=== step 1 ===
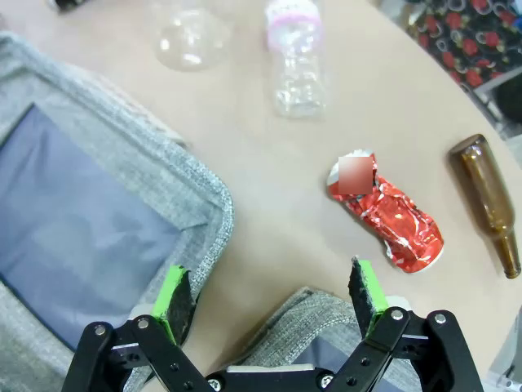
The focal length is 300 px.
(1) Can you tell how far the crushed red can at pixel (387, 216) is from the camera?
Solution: 9.5 in.
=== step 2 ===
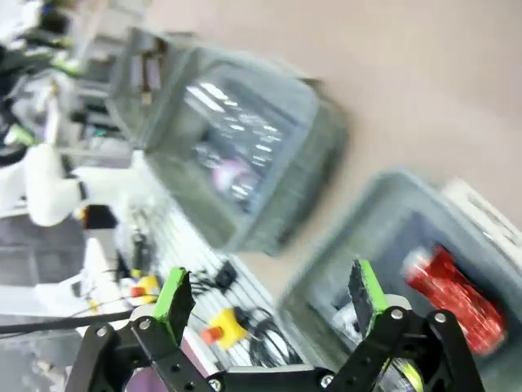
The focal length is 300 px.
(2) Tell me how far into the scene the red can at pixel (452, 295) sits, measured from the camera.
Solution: 9.4 in.
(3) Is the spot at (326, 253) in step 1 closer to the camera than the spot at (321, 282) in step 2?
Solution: Yes.
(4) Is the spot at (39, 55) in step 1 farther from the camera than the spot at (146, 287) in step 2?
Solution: No.
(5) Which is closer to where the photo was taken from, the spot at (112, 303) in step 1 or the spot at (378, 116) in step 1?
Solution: The spot at (112, 303) in step 1.
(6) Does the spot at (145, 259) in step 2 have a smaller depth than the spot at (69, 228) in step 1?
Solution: No.
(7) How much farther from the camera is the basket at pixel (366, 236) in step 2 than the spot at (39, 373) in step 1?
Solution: 6.5 in.
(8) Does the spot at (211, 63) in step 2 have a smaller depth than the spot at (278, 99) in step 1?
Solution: No.
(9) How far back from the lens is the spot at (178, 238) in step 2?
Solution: 32.2 in.
